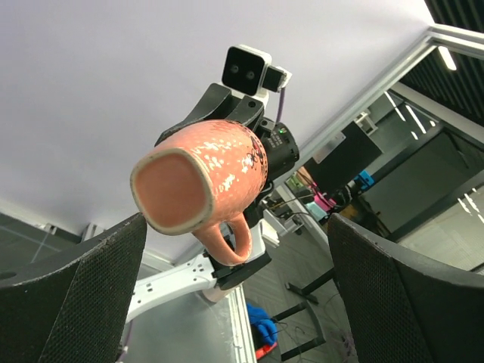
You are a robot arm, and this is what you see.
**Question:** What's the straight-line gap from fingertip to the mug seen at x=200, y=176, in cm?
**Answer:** 2.8 centimeters.

